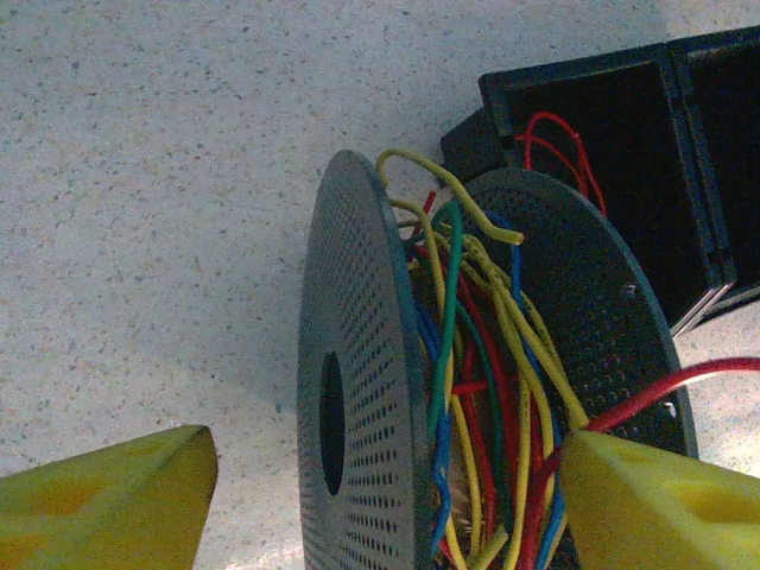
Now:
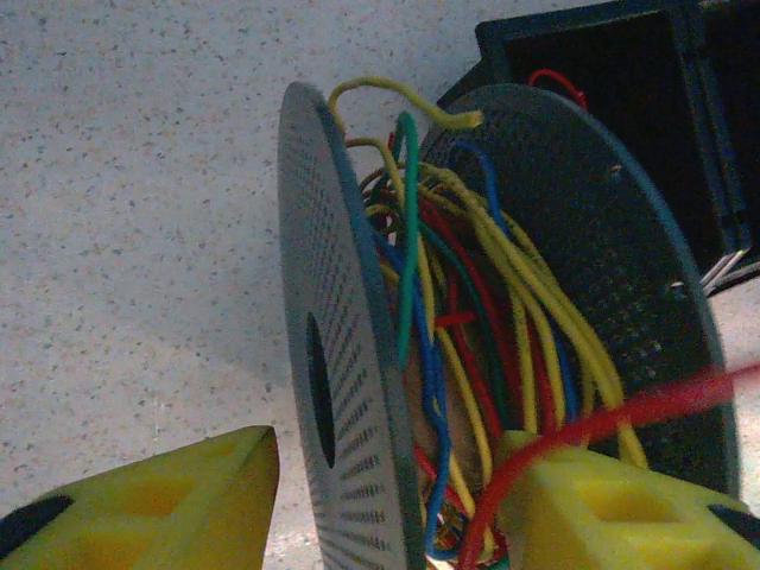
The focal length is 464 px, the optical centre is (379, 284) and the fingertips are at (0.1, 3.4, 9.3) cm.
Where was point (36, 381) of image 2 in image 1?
[60, 401]
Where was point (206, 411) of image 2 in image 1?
[218, 430]
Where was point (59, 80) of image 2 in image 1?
[90, 118]
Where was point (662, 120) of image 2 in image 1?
[653, 163]
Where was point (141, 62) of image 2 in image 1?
[165, 101]
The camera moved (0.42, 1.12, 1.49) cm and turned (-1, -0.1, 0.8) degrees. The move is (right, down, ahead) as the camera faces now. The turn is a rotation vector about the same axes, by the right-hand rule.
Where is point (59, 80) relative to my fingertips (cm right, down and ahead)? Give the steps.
In image 1: (90, 118)
Lens distortion: small
Without the rotation = (90, 118) rotated by (1, 0.1, -0.8) degrees = (87, 113)
Parallax in y = 113 - 80 = 33 px
Pixels from centre = 113 - 284 = -171 px
Depth = (focal length * move down - pixels from centre * move ahead) / parallax = (464 * 1.12 - (-171) * 1.49) / 33 = (519.68 - (-254.79)) / 33 = 774.47 / 33 = 23.5 cm
Right of the camera ≈ -16.4 cm
Down from the camera ≈ -10.5 cm
Offset = (right, down, depth) - fingertips = (-16.4, -10.5, 23.5) - (0.1, 3.4, 9.3) = (-16.5, -13.9, 14.2) cm
Between the fingers? no
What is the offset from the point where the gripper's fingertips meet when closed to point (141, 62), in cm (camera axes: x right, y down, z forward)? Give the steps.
In image 1: (165, 101)
Lens distortion: small
Without the rotation = (165, 101) rotated by (1, 0.1, -0.8) degrees = (162, 95)
Parallax in y = 95 - 62 = 33 px
Pixels from centre = 95 - 284 = -189 px
Depth = (focal length * move down - pixels from centre * move ahead) / parallax = (464 * 1.12 - (-189) * 1.49) / 33 = (519.68 - (-281.61)) / 33 = 801.29 / 33 = 24.3 cm
Right of the camera ≈ -12.6 cm
Down from the camera ≈ -11.8 cm
Offset = (right, down, depth) - fingertips = (-12.6, -11.8, 24.3) - (0.1, 3.4, 9.3) = (-12.7, -15.2, 15.0) cm
Between the fingers? no
